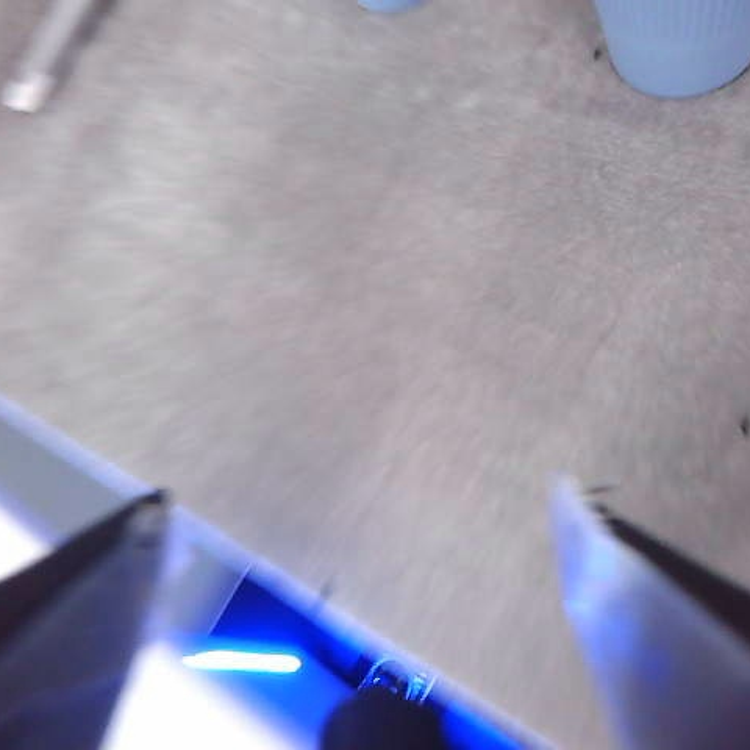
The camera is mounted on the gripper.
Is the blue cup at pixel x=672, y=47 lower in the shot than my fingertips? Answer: no
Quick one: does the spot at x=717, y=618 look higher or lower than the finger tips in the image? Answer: lower
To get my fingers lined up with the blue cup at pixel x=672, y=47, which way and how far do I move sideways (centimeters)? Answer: right 10.6 centimeters
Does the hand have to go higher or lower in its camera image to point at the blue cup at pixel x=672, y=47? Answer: up
